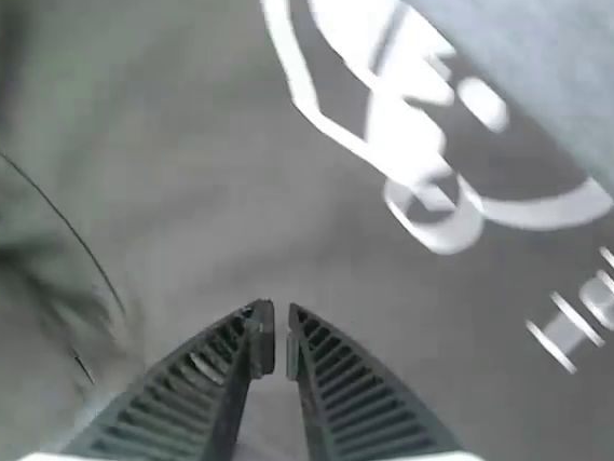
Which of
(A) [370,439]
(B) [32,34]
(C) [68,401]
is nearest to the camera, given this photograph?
(A) [370,439]

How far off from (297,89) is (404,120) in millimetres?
38

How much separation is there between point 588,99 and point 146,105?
15.0 cm

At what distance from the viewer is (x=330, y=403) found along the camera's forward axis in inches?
3.66

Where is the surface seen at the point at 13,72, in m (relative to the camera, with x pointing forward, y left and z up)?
(0.160, 0.095, 0.051)

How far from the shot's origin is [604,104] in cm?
16.9

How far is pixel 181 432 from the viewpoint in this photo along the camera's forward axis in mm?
84

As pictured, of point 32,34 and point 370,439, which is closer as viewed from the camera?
point 370,439

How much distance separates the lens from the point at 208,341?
112 millimetres

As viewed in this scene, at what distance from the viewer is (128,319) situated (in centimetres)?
17.7

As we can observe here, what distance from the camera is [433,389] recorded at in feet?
0.613

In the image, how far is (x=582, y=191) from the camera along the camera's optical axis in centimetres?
17.5

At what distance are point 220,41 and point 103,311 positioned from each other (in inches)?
4.05

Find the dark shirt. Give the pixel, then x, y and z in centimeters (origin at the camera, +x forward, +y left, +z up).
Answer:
[171,139], at (16.5, 4.6, 3.1)

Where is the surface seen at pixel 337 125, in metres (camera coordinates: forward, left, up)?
(0.167, -0.010, 0.036)

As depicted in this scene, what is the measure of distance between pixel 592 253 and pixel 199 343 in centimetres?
14.8

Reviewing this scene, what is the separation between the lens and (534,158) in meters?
0.172

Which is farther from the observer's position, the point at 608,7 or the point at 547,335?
the point at 547,335
